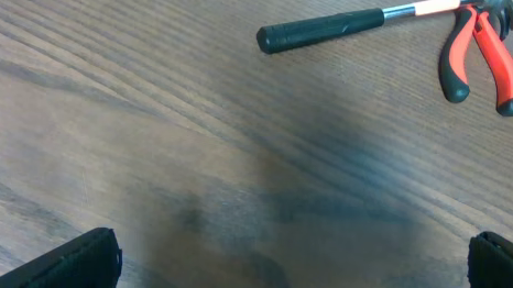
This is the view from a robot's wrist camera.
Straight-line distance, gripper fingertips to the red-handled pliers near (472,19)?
about 0.221 m
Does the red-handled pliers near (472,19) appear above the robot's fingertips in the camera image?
yes
